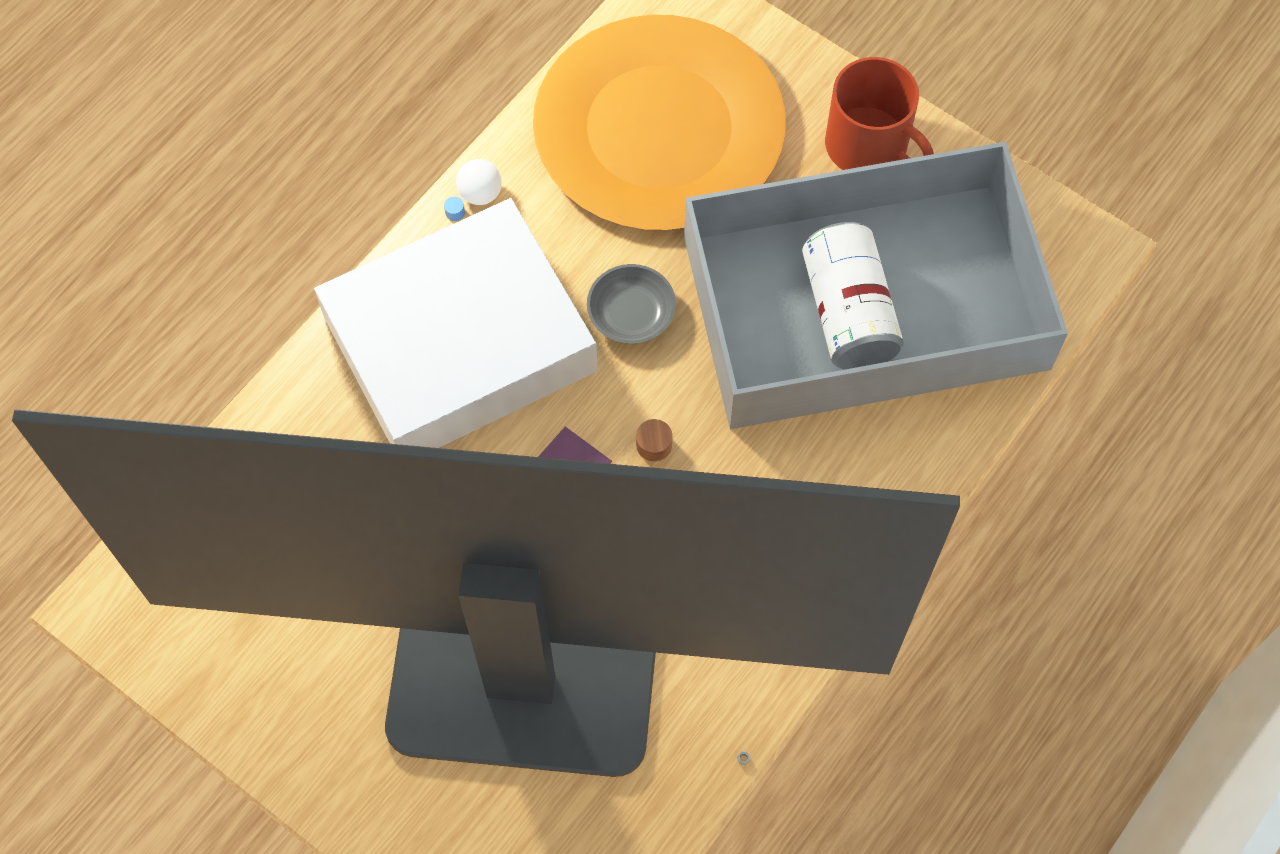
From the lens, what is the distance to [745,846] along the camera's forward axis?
2388mm

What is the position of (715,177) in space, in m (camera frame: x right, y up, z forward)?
(0.072, 0.237, 1.805)

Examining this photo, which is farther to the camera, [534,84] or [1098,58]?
[1098,58]

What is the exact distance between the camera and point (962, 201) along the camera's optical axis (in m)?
1.799

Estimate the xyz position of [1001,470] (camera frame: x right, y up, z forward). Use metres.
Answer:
(0.493, -0.059, 2.592)

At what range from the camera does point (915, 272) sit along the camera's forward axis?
1769 mm

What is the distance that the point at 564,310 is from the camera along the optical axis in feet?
5.549

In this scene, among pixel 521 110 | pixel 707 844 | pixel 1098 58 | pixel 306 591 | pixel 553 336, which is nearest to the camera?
pixel 306 591

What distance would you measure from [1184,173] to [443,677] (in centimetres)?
162.5

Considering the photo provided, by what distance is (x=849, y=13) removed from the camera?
2893 mm

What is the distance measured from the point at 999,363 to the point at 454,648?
21.38 inches

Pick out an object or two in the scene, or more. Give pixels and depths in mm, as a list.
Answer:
- box (458, 329): 1684 mm
- bowl (631, 303): 1755 mm

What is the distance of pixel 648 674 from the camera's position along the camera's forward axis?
1.607 meters

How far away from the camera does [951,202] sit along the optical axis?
179.9 centimetres

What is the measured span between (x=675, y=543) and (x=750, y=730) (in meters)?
0.365

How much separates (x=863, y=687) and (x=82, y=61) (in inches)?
58.66

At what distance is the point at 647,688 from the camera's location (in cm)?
160.2

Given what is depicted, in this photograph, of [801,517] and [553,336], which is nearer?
[801,517]
